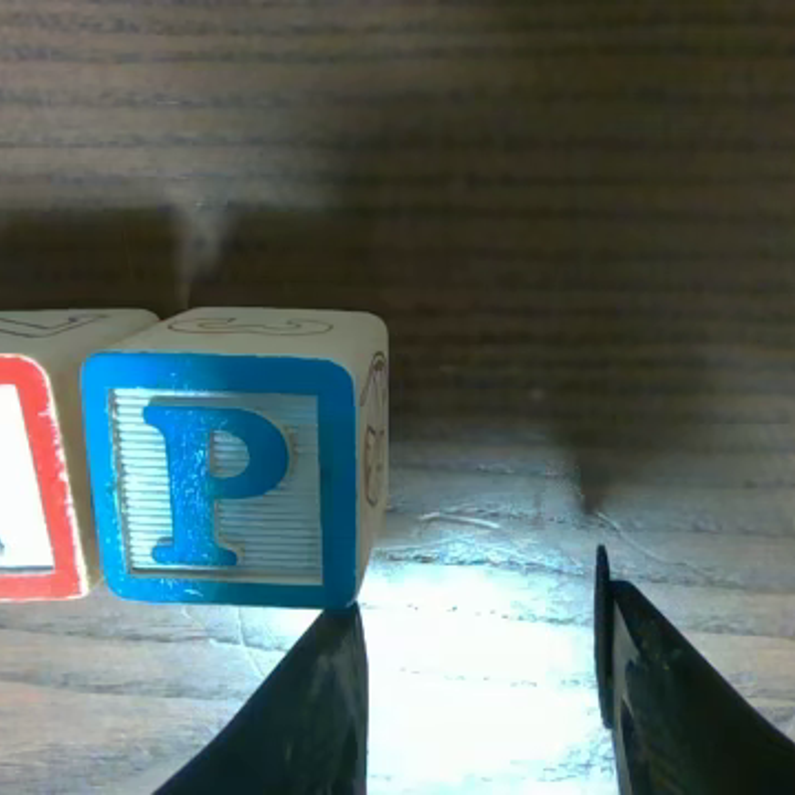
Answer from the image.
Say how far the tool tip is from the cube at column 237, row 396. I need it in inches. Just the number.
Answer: 1.8
